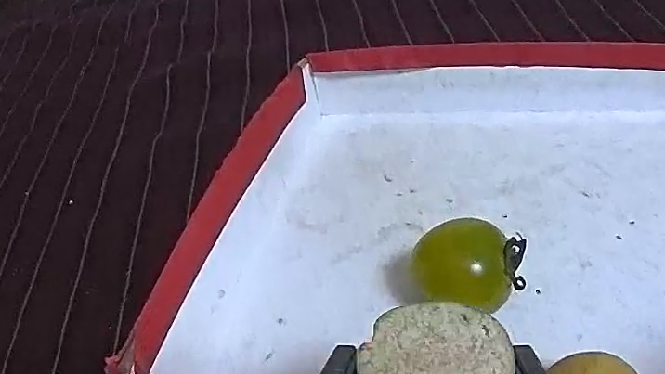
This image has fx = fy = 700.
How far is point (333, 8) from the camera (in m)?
0.446
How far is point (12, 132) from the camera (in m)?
0.374
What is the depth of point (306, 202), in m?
0.286
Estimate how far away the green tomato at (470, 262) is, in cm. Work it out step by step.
Actual size: about 3.3 cm
Opposite edges: (413, 250), (515, 272)
Apparent size = sqrt((515 - 413)^2 + (272 - 250)^2) = 104 px
Depth = focal length * actual size / apparent size = 700 * 3.3 / 104 = 22.2 cm
